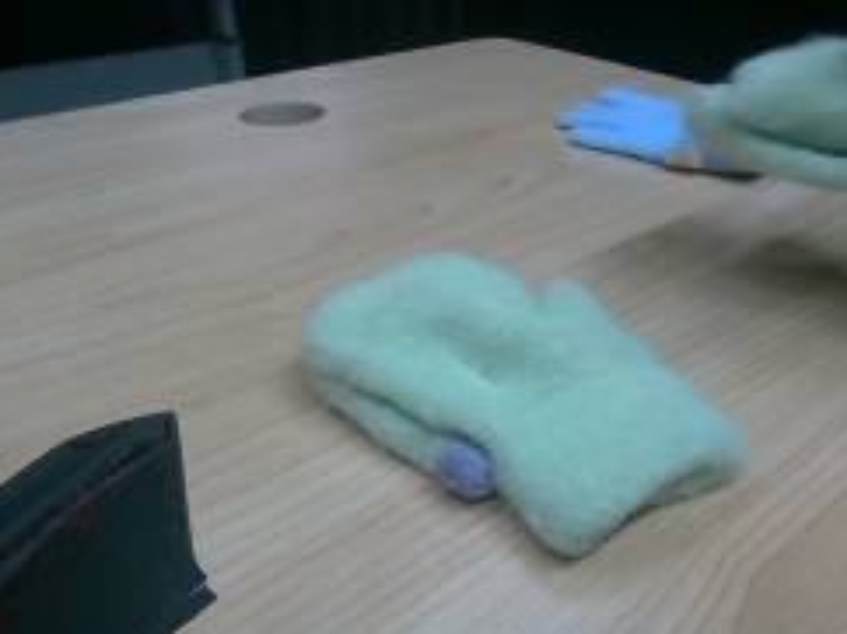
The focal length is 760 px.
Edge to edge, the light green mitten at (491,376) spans 107 mm.
